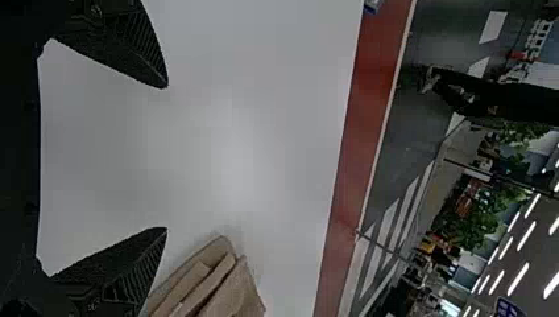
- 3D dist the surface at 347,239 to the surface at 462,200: 7.4 m
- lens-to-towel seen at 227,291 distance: 0.4 m
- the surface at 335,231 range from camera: 3.1 m
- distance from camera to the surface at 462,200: 8.9 m
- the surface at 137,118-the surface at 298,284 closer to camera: The surface at 137,118
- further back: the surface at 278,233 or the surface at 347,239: The surface at 347,239
